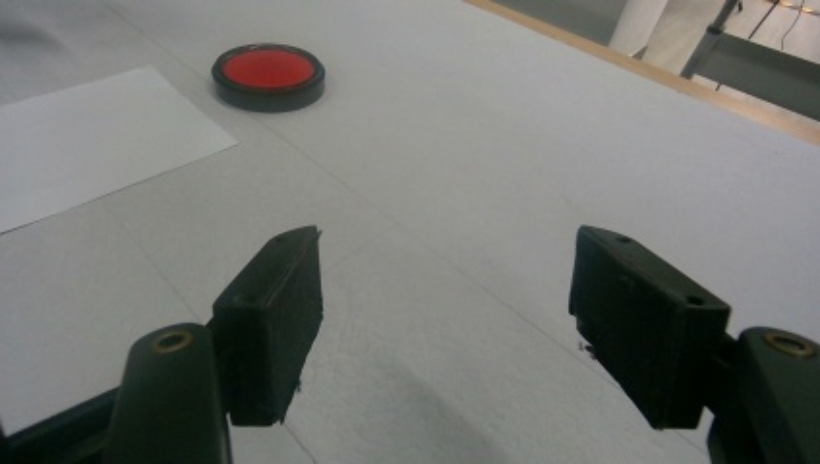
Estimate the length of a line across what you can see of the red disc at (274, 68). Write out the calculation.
Physical span ≈ 5.5 cm
Edges: (223, 68), (314, 68)
Span in the image = 314 - 223 = 91 px
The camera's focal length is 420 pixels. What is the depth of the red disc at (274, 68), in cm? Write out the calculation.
Distance = focal length × physical span / span in the image = 420 × 5.5 / 91 = 25.4 cm
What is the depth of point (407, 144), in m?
0.247
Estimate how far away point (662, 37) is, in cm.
224.8
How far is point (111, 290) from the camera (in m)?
0.157
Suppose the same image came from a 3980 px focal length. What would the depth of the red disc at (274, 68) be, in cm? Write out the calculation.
Distance = focal length × physical span / span in the image = 3980 × 5.5 / 91 = 240.5 cm
